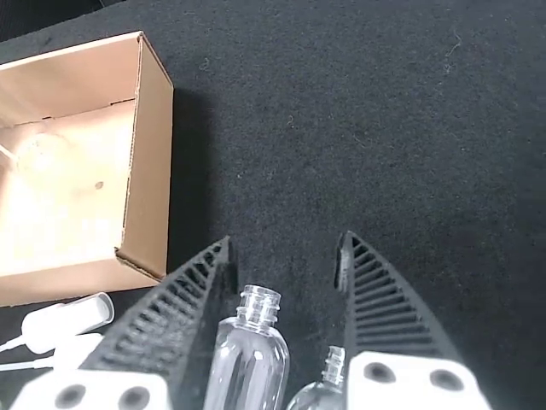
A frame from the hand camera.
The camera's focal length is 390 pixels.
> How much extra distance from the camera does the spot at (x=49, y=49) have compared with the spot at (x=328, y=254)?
13.8 centimeters
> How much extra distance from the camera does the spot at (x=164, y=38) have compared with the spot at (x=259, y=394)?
16.2 centimeters
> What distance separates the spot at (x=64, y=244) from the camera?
25.4 centimeters
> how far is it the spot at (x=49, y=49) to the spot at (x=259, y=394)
34.8 centimeters
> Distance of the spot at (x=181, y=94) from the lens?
29.4 centimeters
